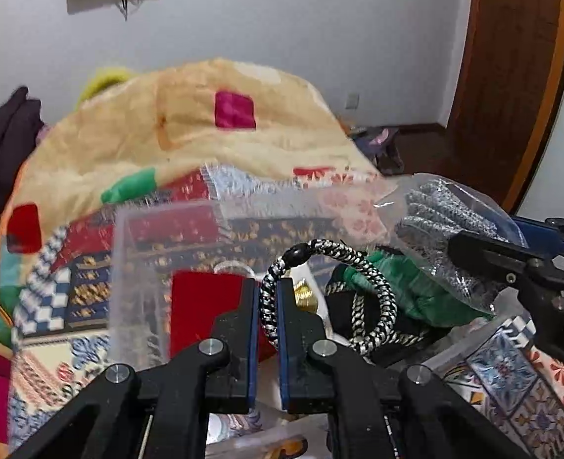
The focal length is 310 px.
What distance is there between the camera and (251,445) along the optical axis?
94 mm

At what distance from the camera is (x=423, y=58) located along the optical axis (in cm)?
161.0

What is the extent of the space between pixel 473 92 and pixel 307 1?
129.3cm

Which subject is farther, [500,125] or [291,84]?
[500,125]

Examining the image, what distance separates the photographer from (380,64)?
1541 mm

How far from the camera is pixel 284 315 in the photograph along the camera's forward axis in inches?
3.70

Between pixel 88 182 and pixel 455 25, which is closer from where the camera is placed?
pixel 88 182

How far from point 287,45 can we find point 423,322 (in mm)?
1475

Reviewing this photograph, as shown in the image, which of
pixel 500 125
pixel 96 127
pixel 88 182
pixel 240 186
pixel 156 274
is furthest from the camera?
pixel 500 125

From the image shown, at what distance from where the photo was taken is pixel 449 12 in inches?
55.97

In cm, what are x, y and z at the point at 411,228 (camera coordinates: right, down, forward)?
(6.3, 0.0, 13.9)

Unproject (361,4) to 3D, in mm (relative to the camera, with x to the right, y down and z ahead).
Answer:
(438, -1176, 1251)

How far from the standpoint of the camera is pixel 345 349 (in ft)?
0.258

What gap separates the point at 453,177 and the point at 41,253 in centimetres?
187.7

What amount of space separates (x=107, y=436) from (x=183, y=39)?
1.426 m

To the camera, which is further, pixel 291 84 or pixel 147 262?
pixel 291 84

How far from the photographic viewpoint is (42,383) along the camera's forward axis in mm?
147

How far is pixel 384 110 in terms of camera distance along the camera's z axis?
5.842 ft

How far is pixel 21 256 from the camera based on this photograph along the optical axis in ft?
1.205

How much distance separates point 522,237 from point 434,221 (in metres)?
0.056

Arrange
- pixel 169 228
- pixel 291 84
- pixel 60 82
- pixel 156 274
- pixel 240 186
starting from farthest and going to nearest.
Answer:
1. pixel 60 82
2. pixel 291 84
3. pixel 240 186
4. pixel 156 274
5. pixel 169 228

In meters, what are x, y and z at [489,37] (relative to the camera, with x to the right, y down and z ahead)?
(1.360, -1.193, 1.324)

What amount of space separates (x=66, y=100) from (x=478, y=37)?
2.434 meters
